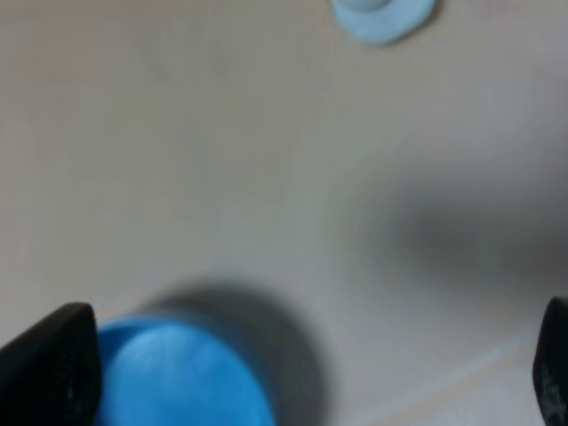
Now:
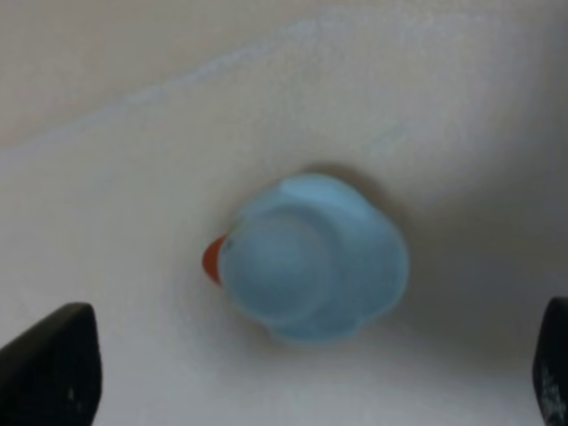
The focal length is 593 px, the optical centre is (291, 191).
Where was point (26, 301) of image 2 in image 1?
[192, 34]
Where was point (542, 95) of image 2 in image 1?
out of view
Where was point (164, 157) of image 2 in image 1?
out of view
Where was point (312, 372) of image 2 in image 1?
[369, 83]
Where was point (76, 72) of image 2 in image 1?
out of view
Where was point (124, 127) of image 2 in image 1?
out of view
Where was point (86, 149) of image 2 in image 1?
out of view
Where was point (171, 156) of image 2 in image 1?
out of view
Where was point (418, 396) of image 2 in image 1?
[437, 99]
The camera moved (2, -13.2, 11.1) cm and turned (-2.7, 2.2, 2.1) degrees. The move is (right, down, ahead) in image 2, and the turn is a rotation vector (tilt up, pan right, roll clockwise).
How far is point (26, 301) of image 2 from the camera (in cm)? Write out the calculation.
Match in image 1: (192, 34)
Lens distortion: small
Corrected for the turn = (192, 34) rotated by (2.7, -2.2, -2.1) degrees = (161, 7)
Parallax in y = 7 - 301 = -294 px
Pixels from centre = 7 - 191 = -184 px
Depth = (focal length * move down - pixels from centre * move ahead) / parallax = (593 * (-13.2) - (-184) * 11.1) / (-294) = (-7827.6 - (-2042.4)) / (-294) = -5785.2 / (-294) = 19.7 cm
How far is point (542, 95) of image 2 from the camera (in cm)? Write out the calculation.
Match in image 1: out of view, so can't triangulate
Estimated depth: about 19.4 cm
